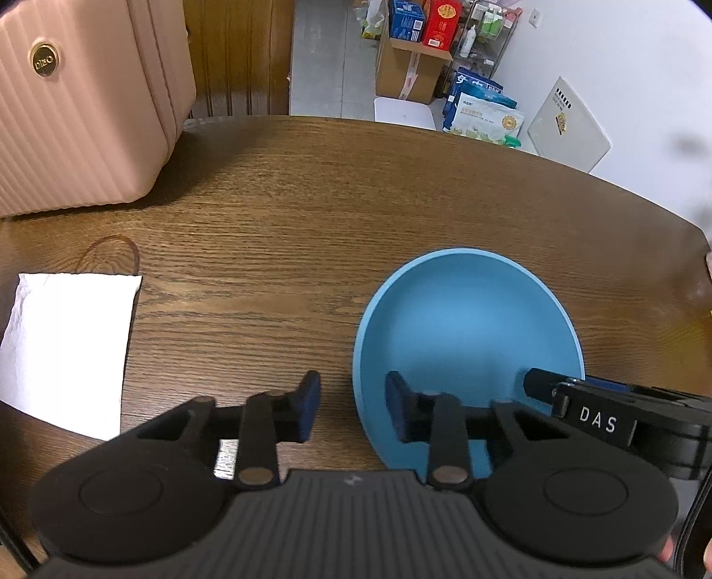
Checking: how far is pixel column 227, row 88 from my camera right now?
39.0 cm.

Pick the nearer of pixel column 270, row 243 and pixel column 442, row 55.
Pixel column 270, row 243.

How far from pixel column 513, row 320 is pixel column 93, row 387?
31.7 cm.

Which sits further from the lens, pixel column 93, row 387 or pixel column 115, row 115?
Pixel column 93, row 387.

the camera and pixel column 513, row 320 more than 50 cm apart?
No.

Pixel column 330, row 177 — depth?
29.6 cm.

